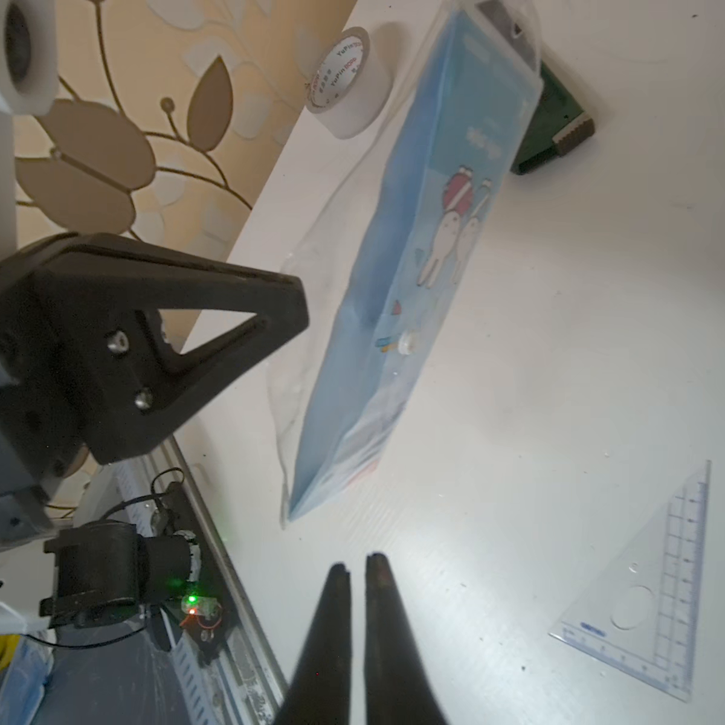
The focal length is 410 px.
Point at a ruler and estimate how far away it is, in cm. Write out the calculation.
Position in the image: (631, 623)
Edge pixels: (617, 669), (708, 487)
Apparent size = √((708 − 617)² + (669 − 487)²) = 203 px
Actual size ≈ 10.8 cm
Distance from the camera = focal length × actual size ÷ apparent size = 410 × 10.8 ÷ 203 = 21.8 cm
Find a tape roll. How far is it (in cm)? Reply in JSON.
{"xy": [348, 89], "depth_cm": 43.2}
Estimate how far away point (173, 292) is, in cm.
14.0
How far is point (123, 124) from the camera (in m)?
0.51
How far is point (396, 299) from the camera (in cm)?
16.9
